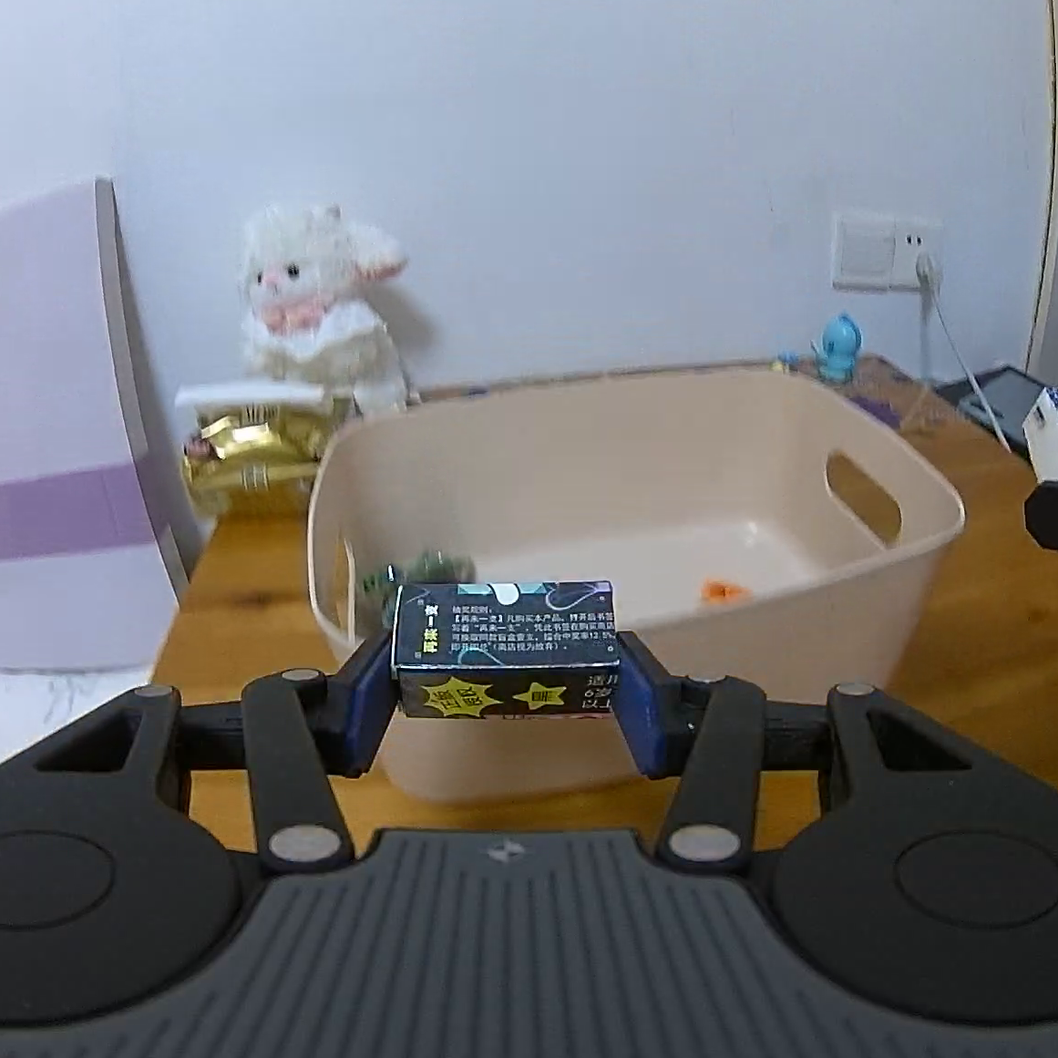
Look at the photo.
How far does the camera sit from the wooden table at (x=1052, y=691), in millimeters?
294 mm, roughly.
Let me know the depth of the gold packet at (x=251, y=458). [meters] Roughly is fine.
0.51 m from the camera.
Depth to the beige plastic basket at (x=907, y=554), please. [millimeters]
About 242 mm from the camera.
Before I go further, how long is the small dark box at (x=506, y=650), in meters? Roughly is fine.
Somewhere around 0.04 m.
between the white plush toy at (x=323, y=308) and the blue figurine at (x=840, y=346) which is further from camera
Probably the blue figurine.
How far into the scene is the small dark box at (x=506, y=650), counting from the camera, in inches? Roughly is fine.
Approximately 5 in.
